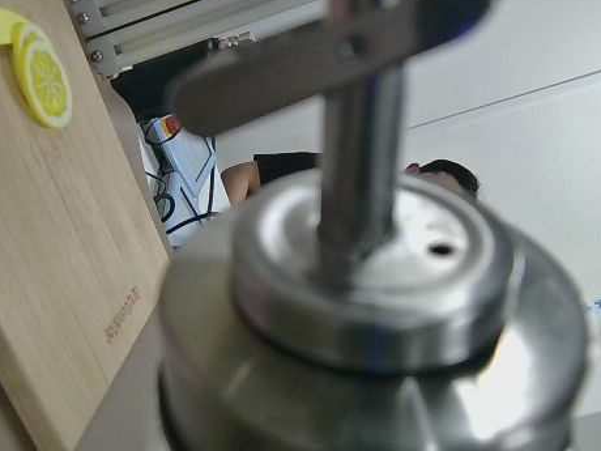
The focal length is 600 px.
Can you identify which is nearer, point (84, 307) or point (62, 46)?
point (84, 307)

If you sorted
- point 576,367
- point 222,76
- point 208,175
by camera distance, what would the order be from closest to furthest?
point 222,76, point 576,367, point 208,175

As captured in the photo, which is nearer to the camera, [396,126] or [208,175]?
[396,126]

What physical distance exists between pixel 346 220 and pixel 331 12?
4.4 cm

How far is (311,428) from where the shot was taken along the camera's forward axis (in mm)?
119

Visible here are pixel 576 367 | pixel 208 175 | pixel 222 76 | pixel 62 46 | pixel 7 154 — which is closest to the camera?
pixel 222 76

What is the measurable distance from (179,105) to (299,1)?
0.428 meters

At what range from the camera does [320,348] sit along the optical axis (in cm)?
12.5

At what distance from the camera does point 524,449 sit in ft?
0.399

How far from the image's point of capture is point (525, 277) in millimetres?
148

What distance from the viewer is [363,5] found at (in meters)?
0.107

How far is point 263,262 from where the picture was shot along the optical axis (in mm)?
136

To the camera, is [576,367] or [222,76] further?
[576,367]

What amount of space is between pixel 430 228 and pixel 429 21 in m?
0.053

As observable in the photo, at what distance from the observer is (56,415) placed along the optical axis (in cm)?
31.9

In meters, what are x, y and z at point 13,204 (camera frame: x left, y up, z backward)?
(0.154, 0.011, -0.317)

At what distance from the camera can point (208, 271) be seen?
0.151m

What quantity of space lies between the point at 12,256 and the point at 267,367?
0.754ft

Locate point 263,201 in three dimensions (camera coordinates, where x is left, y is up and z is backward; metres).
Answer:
(0.010, 0.006, -0.154)

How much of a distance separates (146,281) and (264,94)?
0.392 metres

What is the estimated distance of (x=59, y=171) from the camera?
37.0 centimetres

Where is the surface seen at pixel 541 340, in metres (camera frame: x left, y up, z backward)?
(-0.053, -0.025, -0.135)
